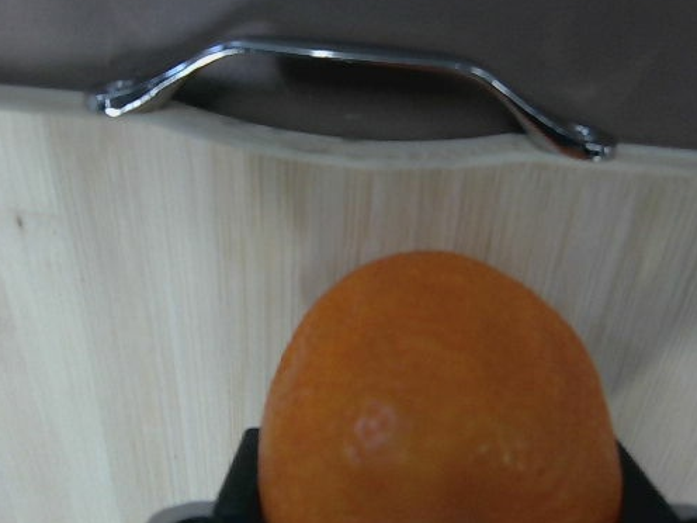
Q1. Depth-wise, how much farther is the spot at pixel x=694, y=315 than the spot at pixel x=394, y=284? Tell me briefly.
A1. Around 2.8 cm deeper.

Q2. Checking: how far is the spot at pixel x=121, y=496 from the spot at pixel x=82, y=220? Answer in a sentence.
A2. My estimate is 10.5 cm.

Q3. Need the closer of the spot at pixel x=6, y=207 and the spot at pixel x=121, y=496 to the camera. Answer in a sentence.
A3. The closer one is the spot at pixel x=6, y=207.

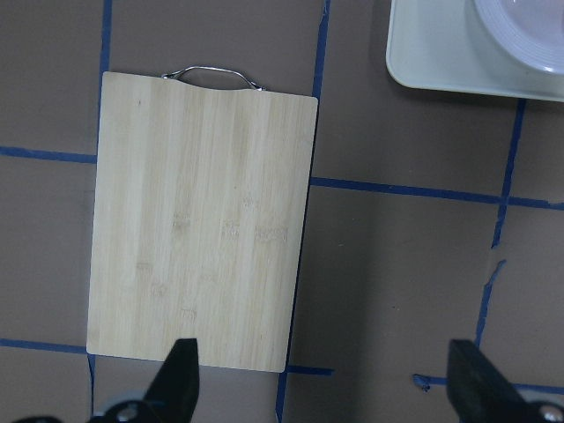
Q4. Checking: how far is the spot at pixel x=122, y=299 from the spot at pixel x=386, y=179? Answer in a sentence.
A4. My estimate is 34.6 cm.

